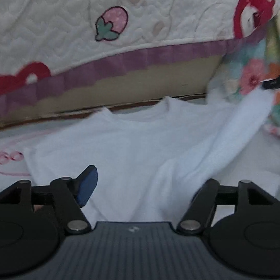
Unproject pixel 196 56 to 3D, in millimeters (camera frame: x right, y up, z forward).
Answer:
(140, 200, 419)

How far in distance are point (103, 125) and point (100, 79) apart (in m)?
0.096

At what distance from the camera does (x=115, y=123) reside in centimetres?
37.1

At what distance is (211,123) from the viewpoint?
48.1cm

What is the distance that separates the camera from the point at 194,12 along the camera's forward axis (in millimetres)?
352

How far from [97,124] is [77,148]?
0.070 metres

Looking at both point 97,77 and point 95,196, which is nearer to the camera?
point 95,196

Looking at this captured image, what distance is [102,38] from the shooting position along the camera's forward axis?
316 millimetres

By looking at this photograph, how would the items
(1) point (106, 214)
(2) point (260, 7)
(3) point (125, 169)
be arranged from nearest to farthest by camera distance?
(1) point (106, 214) → (3) point (125, 169) → (2) point (260, 7)

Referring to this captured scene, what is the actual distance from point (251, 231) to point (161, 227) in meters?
0.033

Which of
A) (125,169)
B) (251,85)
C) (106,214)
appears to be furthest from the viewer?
(251,85)

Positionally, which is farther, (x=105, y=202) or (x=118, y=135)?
(x=118, y=135)

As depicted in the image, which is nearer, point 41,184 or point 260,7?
point 41,184

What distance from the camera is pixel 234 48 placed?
438 millimetres

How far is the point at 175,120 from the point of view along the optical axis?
45.0 cm

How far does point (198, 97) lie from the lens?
0.581m

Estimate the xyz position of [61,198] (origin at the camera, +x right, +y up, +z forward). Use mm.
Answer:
(-36, -28, 80)

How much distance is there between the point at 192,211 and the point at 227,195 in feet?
0.098

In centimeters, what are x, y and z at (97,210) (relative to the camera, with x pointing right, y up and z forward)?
(-5.6, -9.6, 24.4)

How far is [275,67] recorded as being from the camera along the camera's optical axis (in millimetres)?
542

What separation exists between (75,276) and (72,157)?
0.913 feet

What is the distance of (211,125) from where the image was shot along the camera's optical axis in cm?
47.3

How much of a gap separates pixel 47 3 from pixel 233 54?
1.735 feet
